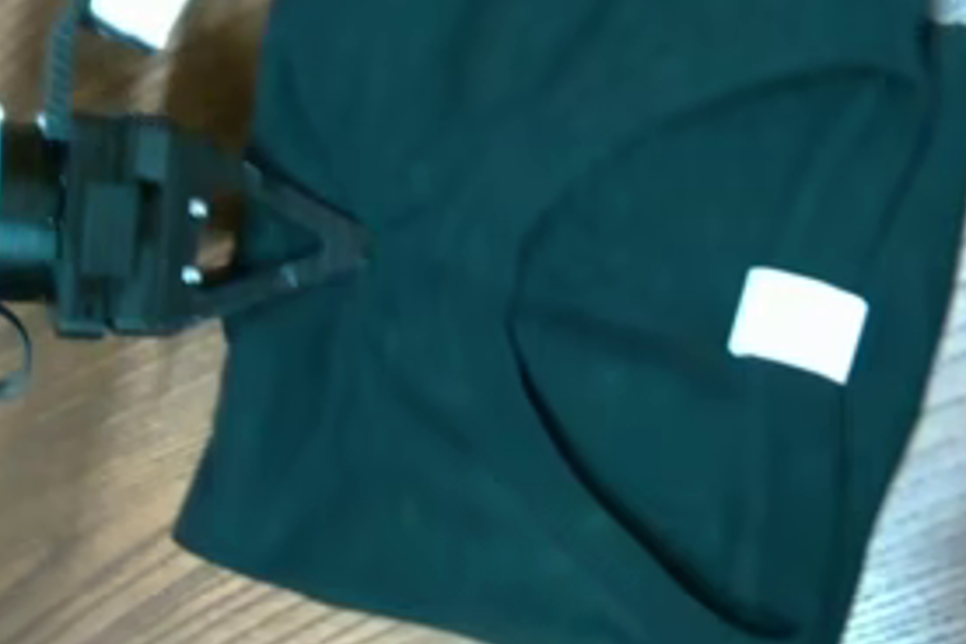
(1) If this photo were flipped left to right, which half would the small white tag at column 799, row 323 appear in, left or right?
Solution: left
(2) If you faced the camera, which of your ears, left or right, would be farther from the small white tag at column 799, row 323?
Solution: right
(3) Which word should not go in the gap of 'in real life, the fabric at column 621, row 103 is ___ than the small white tag at column 799, row 323', bigger or smaller?
Solution: smaller
